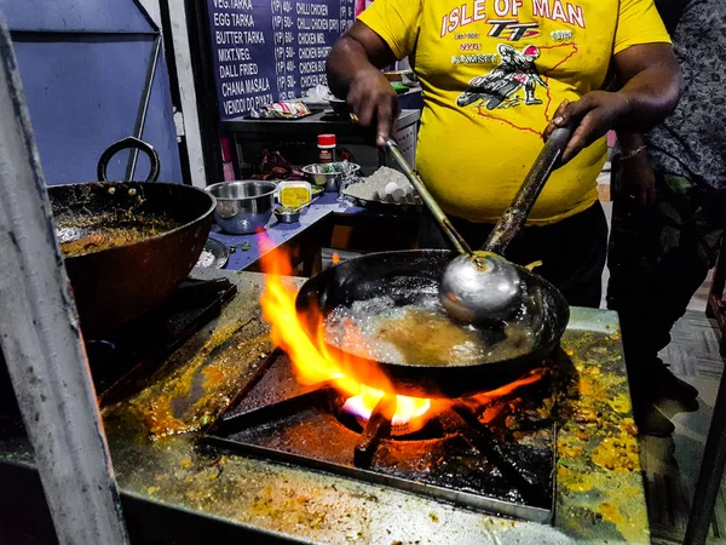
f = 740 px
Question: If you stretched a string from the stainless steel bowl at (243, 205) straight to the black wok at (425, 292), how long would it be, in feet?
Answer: 2.4 feet.

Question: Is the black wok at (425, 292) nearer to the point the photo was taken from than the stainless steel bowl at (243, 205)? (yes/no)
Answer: Yes.

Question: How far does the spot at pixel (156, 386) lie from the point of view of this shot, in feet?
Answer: 2.9 feet.

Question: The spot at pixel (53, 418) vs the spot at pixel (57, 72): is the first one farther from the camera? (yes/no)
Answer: No.

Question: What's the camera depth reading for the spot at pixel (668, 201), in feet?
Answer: 5.7 feet.

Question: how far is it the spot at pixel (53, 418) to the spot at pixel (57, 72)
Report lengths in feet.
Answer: 4.1 feet.

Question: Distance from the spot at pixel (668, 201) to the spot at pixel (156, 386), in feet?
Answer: 4.4 feet.

